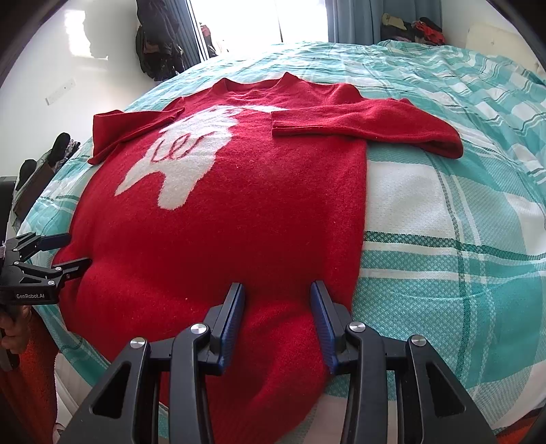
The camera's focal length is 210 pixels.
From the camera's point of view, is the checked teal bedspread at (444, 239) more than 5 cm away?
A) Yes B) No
A) Yes
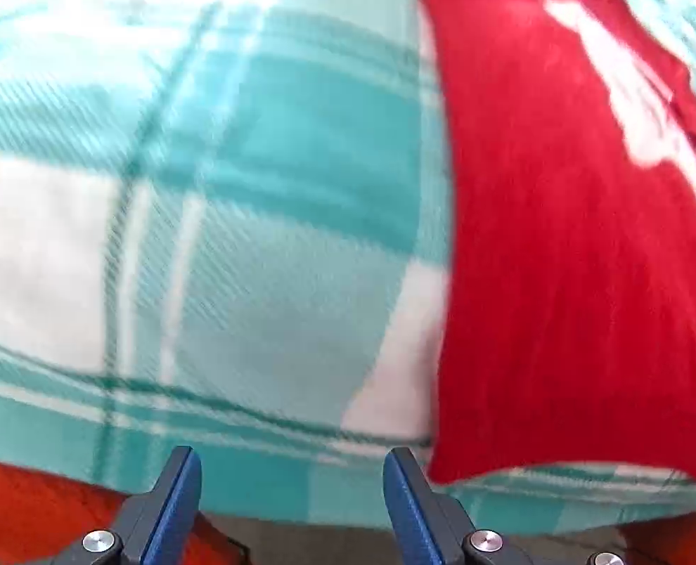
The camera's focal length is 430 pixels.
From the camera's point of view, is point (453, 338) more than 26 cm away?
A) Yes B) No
B) No
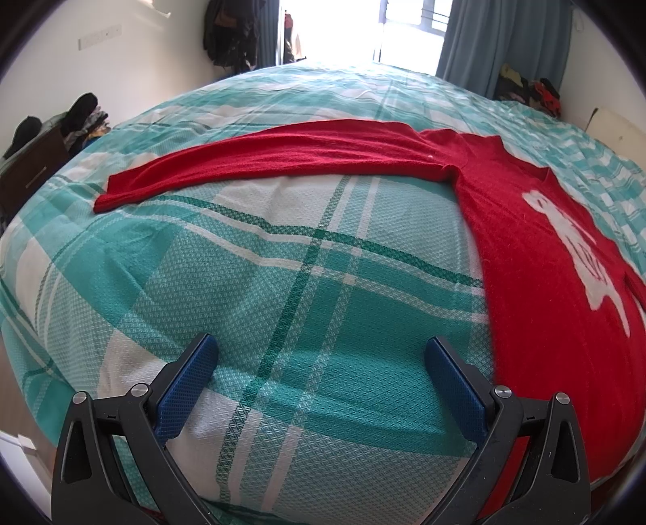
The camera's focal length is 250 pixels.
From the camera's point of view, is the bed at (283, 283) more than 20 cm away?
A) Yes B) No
B) No
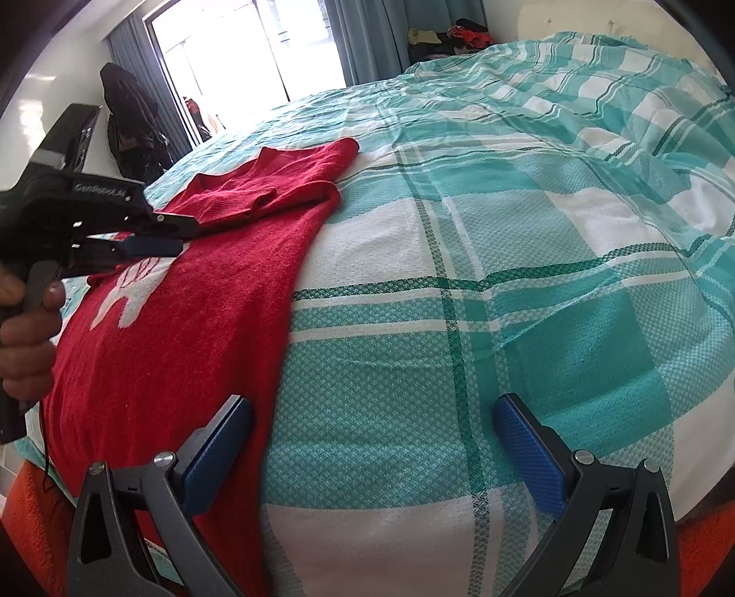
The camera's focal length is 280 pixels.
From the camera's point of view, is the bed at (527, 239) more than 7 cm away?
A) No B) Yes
B) Yes
